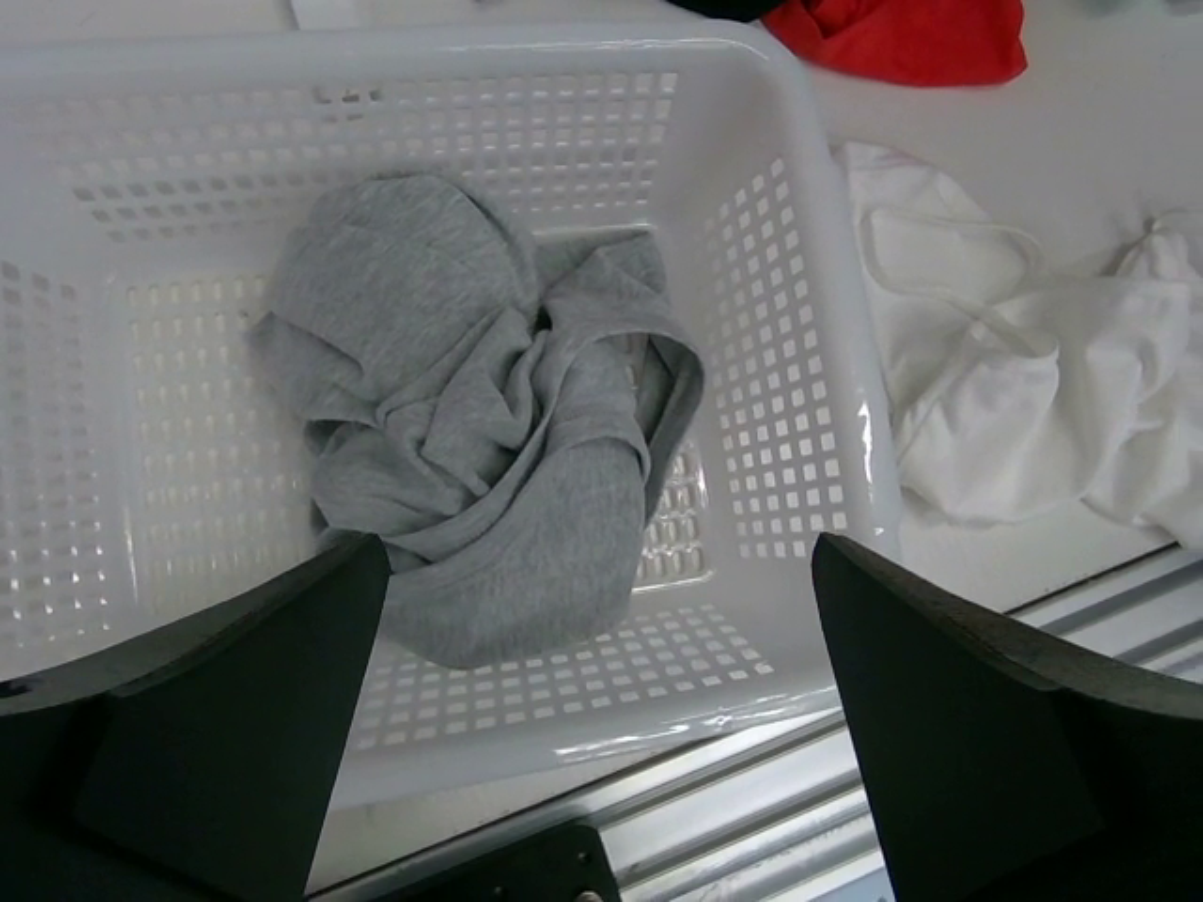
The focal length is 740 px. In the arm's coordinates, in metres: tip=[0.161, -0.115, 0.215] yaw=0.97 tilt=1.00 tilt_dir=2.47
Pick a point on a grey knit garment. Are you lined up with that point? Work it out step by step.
Grey knit garment: pixel (453, 356)
Spot straight below the gripper: (562, 547)
Error right in the image ≈ -0.041 m
Error up in the image ≈ 0.069 m
Image right, in the arm's axes = (cos(yaw), sin(yaw)) = (cos(0.97), sin(0.97)) = (0.565, 0.825)
Image up, in the arm's axes = (-sin(yaw), cos(yaw)) = (-0.825, 0.565)
Move = error right × image right + error up × image up = -0.041 × (0.565, 0.825) + 0.069 × (-0.825, 0.565) = (-0.080, 0.005) m
New position = tip + move = (0.161, -0.115) + (-0.080, 0.005) = (0.081, -0.110) m
Distance to move = √((-0.080)² + 0.005²) = 0.080 m
Lined up (within 0.02 m)? 0.080 ≥ 0.02, so no
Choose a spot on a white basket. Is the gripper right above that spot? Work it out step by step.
White basket: pixel (164, 164)
Spot straight below the gripper: (562, 547)
Error right in the image ≈ -0.159 m
Error up in the image ≈ 0.151 m
Image right, in the arm's axes = (cos(yaw), sin(yaw)) = (cos(0.97), sin(0.97)) = (0.565, 0.825)
Image up, in the arm's axes = (-sin(yaw), cos(yaw)) = (-0.825, 0.565)
Move = error right × image right + error up × image up = -0.159 × (0.565, 0.825) + 0.151 × (-0.825, 0.565) = (-0.214, -0.046) m
New position = tip + move = (0.161, -0.115) + (-0.214, -0.046) = (-0.053, -0.161) m
Distance to move = √((-0.214)² + (-0.046)²) = 0.219 m
Lined up (within 0.02 m)? 0.219 ≥ 0.02, so no
